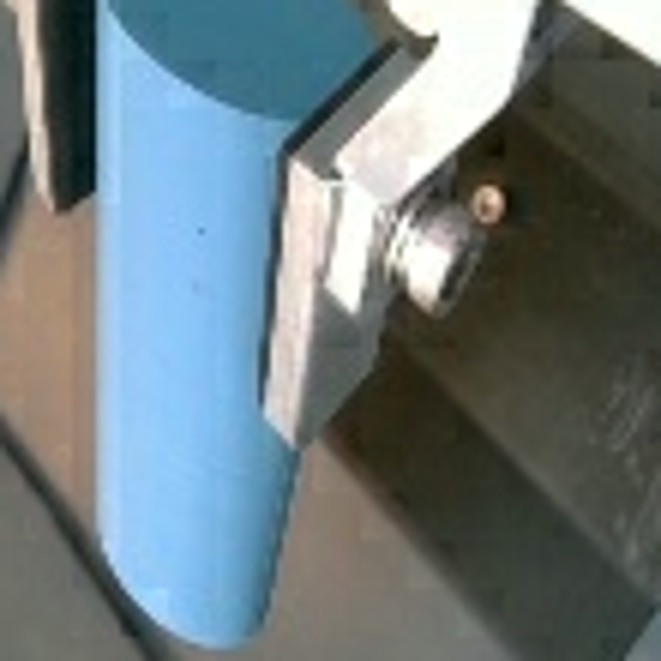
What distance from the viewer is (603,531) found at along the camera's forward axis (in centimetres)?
31.1

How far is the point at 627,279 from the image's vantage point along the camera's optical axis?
0.309 metres

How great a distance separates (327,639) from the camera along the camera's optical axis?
0.361 metres

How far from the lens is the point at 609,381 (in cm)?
31.0

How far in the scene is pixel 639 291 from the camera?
1.006 feet

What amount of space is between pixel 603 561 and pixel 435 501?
0.053 meters

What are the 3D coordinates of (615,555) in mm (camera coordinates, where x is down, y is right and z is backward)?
(53, 87, -309)

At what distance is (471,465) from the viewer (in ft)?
1.049

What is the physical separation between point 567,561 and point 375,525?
2.85 inches

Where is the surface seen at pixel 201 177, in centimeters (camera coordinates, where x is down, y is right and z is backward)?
(-1.5, -1.8, -12.7)

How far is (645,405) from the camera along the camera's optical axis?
306 mm

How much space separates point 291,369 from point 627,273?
20.5 cm

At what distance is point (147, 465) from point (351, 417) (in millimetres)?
170

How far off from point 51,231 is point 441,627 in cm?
21.8

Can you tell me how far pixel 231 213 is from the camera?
0.129 m

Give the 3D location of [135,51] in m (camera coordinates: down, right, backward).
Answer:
(-0.028, -0.026, -0.124)

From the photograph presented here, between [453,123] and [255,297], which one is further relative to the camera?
[255,297]

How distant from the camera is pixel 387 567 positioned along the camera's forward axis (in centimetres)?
35.0

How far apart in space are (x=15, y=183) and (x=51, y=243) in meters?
0.032
